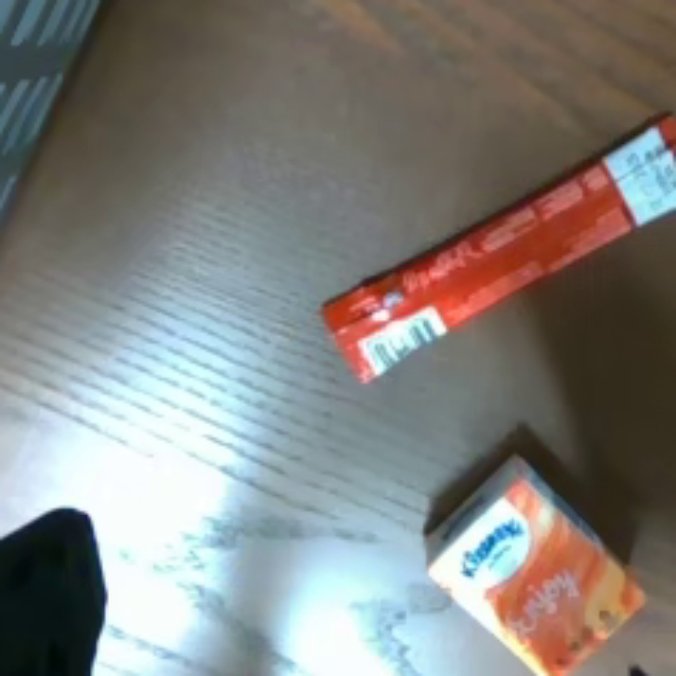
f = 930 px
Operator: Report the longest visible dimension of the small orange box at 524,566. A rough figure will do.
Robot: 0.08 meters.
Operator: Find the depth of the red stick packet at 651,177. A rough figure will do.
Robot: 0.36 meters.
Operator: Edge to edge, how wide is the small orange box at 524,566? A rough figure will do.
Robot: 0.05 meters.
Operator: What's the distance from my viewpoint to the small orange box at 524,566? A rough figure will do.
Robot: 0.36 meters.
